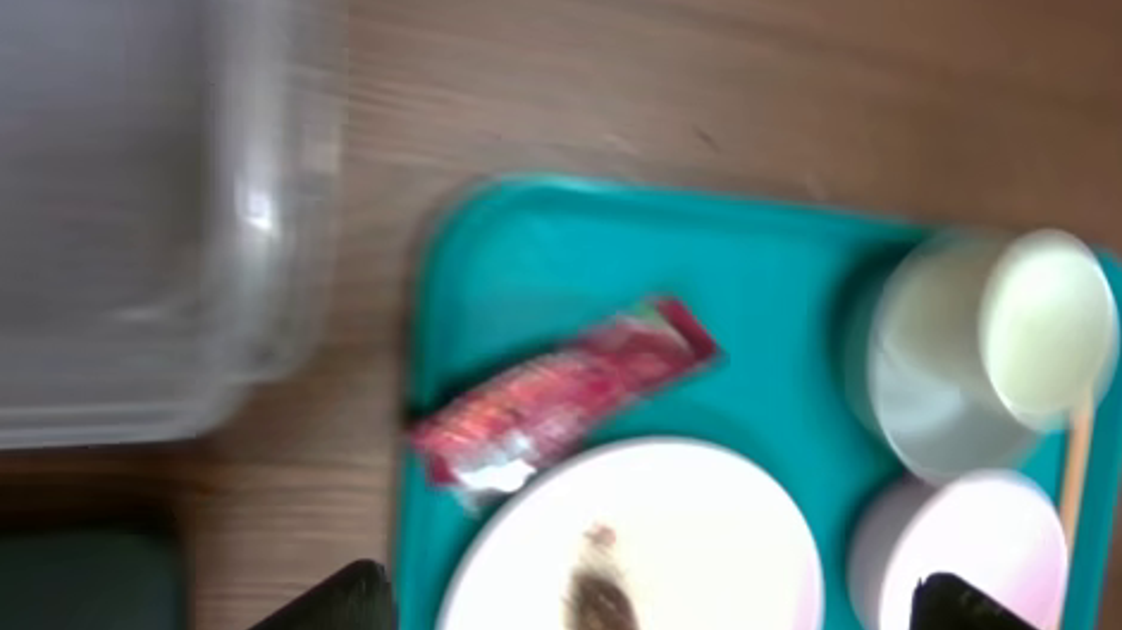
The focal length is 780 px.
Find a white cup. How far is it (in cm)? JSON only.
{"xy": [1001, 325], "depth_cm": 31.9}
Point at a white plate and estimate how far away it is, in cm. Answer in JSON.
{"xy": [714, 552], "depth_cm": 38.3}
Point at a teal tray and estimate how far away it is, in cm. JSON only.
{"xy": [555, 249], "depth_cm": 33.7}
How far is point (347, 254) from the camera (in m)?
0.310
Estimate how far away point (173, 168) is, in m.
0.282
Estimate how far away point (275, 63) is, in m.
0.290
